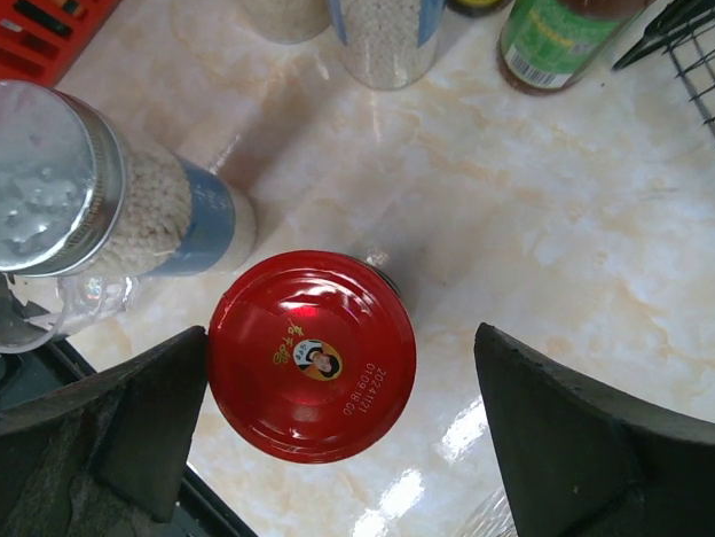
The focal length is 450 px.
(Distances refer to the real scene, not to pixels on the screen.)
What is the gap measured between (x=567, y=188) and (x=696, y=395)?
13.8cm

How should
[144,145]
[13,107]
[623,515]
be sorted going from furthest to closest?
[144,145]
[13,107]
[623,515]

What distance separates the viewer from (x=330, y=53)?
27.4cm

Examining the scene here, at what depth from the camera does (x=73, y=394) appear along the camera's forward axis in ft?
0.29

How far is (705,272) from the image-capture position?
254 mm

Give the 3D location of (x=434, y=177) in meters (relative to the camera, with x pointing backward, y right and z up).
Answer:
(-0.268, 0.046, 0.054)

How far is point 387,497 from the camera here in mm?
267

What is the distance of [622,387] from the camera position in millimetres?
256

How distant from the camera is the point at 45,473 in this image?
0.07 meters

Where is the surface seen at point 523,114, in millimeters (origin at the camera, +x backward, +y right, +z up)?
(-264, 97, 90)

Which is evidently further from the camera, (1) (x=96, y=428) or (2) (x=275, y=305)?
(2) (x=275, y=305)

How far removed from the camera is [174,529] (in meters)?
0.28

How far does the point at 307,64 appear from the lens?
0.28m

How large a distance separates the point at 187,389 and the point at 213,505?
0.20m

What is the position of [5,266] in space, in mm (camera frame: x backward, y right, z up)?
(-129, -103, 1)

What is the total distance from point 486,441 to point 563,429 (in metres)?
0.19

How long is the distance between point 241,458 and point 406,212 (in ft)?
0.59

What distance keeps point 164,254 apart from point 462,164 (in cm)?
17.4

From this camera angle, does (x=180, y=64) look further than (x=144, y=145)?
Yes

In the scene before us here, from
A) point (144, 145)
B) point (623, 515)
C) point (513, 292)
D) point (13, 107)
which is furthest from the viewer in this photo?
point (513, 292)

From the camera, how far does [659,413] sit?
0.261ft

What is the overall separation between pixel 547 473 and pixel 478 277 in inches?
6.93
